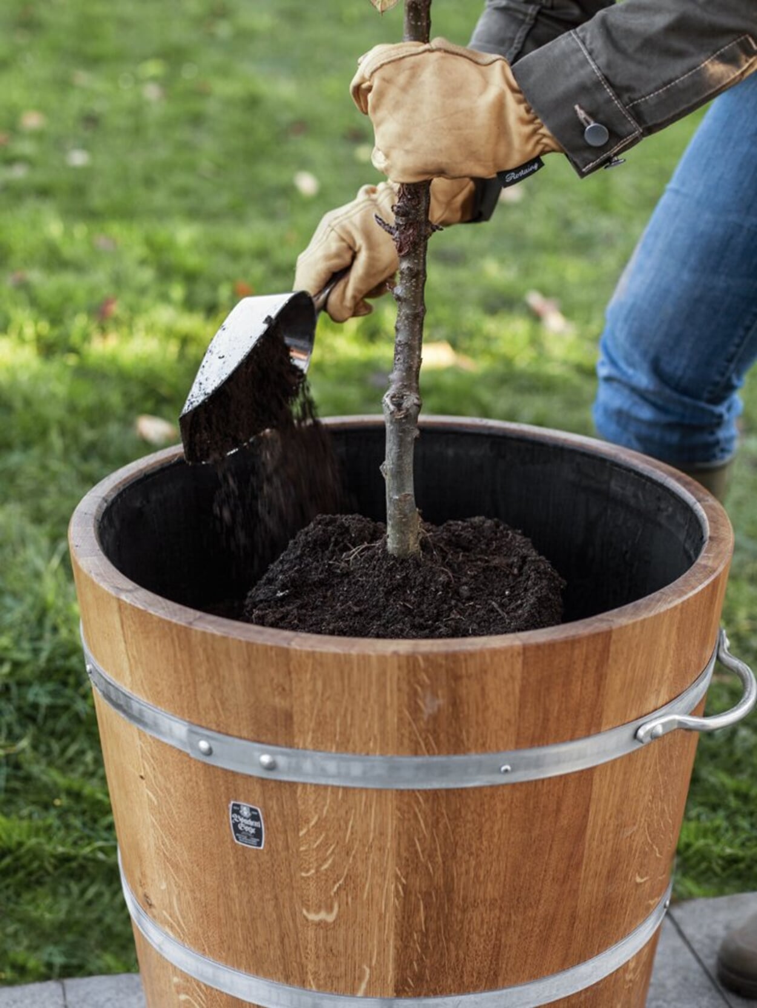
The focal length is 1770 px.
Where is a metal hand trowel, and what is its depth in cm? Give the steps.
Location: (250, 371)
Endpoints: (188, 460), (340, 272)
Size in pixels = √((340 - 188)² + (460 - 272)²) = 242 px
Actual size ≈ 19.8 cm
Distance = focal length · actual size / size in pixels = 1770 · 19.8 / 242 = 144.8 cm
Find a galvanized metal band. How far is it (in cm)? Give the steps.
Location: (384, 766)
Endpoints: (98, 690), (687, 711)
Size in pixels = √((687 - 98)² + (711 - 690)²) = 589 px
Actual size ≈ 40.5 cm
Distance = focal length · actual size / size in pixels = 1770 · 40.5 / 589 = 121.7 cm
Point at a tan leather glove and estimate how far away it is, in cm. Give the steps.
Location: (445, 113)
Endpoints: (352, 83), (560, 147)
Size in pixels = √((560 - 352)² + (147 - 83)²) = 218 px
Actual size ≈ 15.7 cm
Distance = focal length · actual size / size in pixels = 1770 · 15.7 / 218 = 127.5 cm
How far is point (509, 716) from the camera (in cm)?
119.6
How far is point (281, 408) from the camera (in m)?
1.515
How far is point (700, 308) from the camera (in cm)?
173.7
